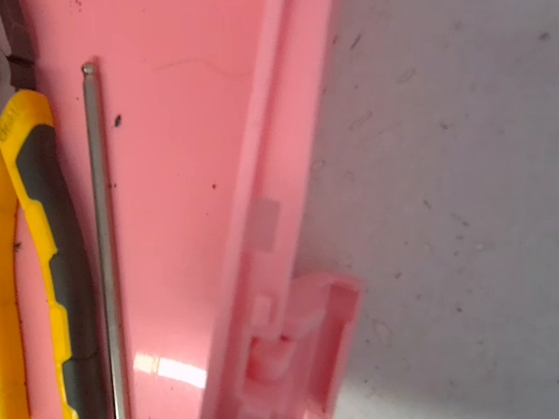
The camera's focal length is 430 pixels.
The point at x=116, y=160 and the hex key @ x=109, y=293 sit about 4 cm from each other.
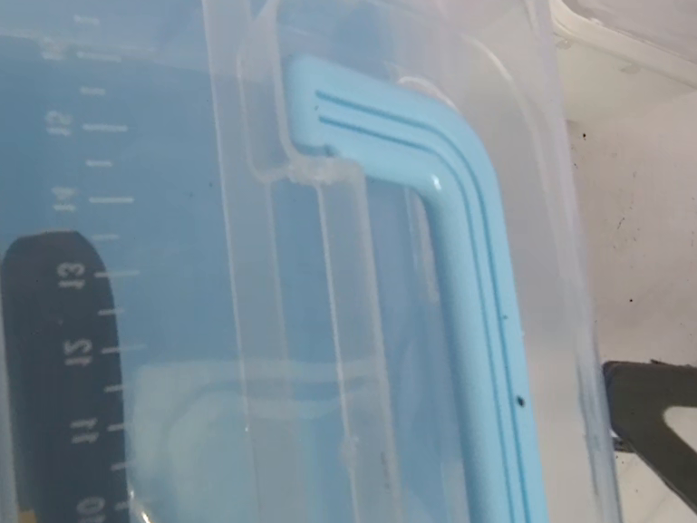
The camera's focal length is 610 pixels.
The point at x=334, y=142 and the point at x=610, y=278 sit about 30 cm from each other.
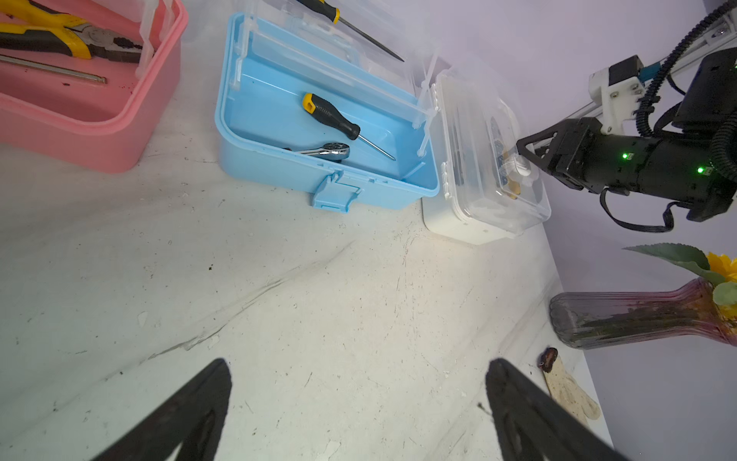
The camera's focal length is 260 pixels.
The white toolbox @ x=458, y=225 and the blue toolbox @ x=275, y=167 sit about 28 cm from each other.
